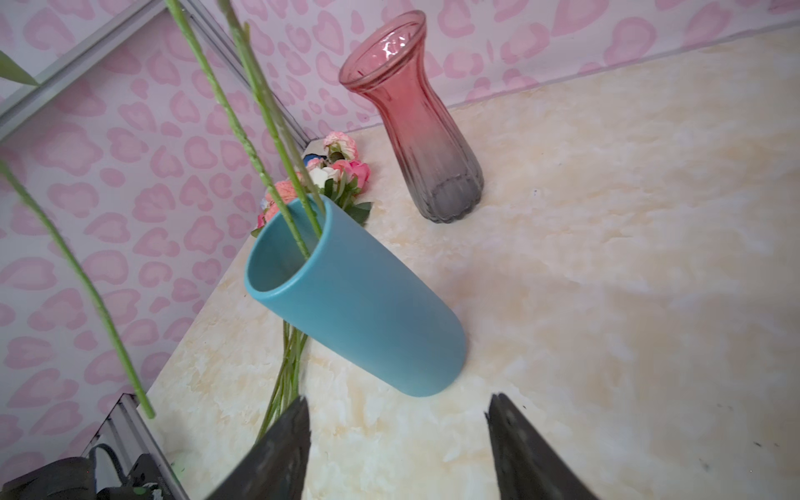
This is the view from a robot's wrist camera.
> How far are the pincers' tips from the blue vase at (354, 298), in inches? A rough figure will do. Say it as you would aloud.
Three inches
